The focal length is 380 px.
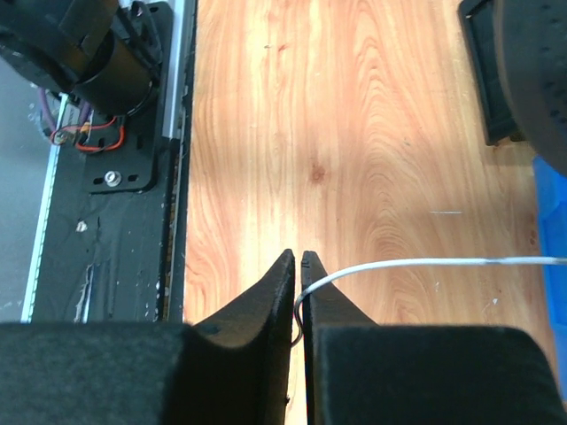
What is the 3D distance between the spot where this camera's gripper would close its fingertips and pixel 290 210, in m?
0.17

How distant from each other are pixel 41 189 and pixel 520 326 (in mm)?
427

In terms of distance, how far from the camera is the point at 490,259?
0.851 feet

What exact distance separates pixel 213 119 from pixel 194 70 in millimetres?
60

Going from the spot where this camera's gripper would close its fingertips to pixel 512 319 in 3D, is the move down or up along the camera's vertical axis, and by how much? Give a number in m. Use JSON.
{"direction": "down", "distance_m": 0.055}

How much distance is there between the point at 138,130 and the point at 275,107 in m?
0.13

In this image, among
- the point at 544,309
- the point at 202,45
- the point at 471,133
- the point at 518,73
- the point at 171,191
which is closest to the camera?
the point at 518,73

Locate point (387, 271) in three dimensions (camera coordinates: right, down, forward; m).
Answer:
(0.078, 0.044, 0.280)

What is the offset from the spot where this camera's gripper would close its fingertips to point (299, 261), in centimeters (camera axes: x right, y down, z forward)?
(0.6, 2.0, 15.2)

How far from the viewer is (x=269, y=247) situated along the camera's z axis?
0.31m

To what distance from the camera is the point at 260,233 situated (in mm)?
315

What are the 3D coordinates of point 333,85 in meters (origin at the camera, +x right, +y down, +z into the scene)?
(0.044, -0.112, 0.331)

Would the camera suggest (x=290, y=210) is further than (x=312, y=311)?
Yes

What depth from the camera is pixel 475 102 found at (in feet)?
0.96

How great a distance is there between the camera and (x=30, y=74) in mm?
286

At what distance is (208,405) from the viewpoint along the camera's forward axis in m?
0.05

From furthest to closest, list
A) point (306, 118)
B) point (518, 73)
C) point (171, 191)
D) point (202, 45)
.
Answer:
1. point (202, 45)
2. point (171, 191)
3. point (306, 118)
4. point (518, 73)

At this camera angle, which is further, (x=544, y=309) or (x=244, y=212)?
(x=244, y=212)

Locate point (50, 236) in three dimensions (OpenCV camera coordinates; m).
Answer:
(-0.211, 0.022, 0.363)

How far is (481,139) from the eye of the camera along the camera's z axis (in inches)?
11.23

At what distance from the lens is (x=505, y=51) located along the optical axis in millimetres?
79

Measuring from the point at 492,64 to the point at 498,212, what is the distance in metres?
0.11

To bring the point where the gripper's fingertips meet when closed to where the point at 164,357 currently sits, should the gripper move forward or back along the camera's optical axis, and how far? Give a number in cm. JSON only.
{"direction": "back", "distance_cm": 11.5}

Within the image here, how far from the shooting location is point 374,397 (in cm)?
2.9

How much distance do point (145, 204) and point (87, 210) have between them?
5.7cm

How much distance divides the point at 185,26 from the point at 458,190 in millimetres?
310
